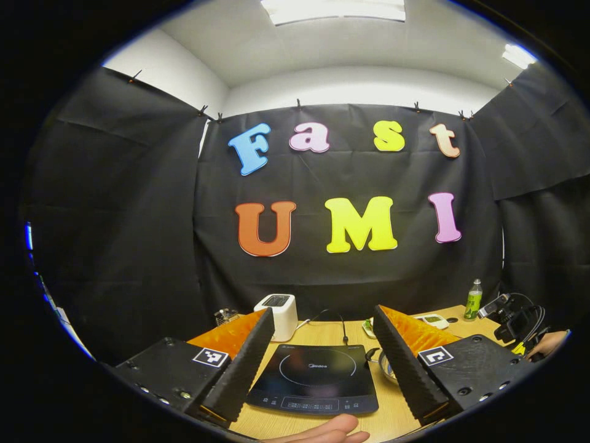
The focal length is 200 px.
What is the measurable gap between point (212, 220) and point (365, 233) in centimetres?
78.4

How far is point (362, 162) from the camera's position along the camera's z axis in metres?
0.951

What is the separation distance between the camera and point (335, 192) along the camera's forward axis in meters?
0.948

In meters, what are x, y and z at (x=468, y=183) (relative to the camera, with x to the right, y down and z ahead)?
(0.962, -0.260, 0.769)

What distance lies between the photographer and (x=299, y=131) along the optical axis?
41.40 inches

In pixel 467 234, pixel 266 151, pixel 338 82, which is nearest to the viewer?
pixel 467 234

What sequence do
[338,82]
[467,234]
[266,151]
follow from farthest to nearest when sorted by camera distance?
[338,82] > [266,151] > [467,234]

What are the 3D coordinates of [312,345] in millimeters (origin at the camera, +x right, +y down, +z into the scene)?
(40, 476, 542)

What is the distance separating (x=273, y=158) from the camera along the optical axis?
104.3cm

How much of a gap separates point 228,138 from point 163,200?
0.618 meters

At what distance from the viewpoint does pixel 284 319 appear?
56.6 centimetres

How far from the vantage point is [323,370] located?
362 mm

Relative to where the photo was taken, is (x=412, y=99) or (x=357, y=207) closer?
(x=357, y=207)

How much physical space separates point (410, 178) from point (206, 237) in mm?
1124

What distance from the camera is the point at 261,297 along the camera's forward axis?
0.876 metres

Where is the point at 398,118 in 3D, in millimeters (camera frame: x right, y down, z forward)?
(624, -758, 958)

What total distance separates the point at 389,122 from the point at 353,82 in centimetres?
113.1

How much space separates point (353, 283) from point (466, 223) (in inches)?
27.93

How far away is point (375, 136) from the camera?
3.154 ft

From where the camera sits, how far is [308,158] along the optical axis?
1.008m

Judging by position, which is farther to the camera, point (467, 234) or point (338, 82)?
point (338, 82)

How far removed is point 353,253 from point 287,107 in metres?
1.117

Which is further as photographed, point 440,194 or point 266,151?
point 266,151
